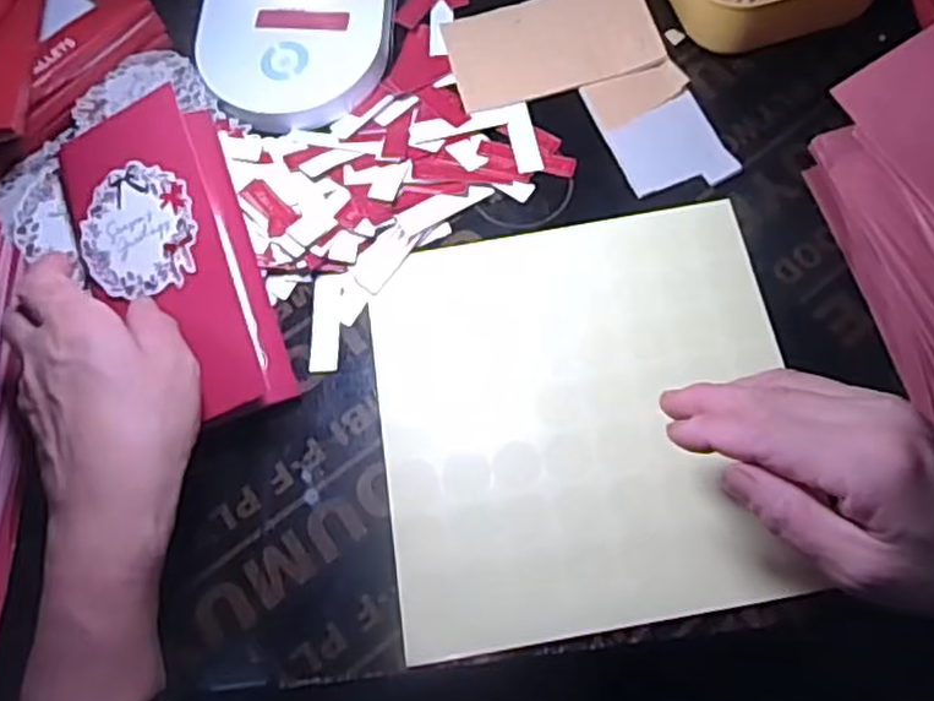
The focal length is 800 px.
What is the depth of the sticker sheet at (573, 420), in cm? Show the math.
Edge pixels: (382, 436), (782, 365)
Actual span ≈ 21.4 cm
Apparent span = √((782 − 382)² + (436 − 365)²) = 406 px
Depth = focal length × actual span / apparent span = 800 × 21.4 / 406 = 42.2 cm
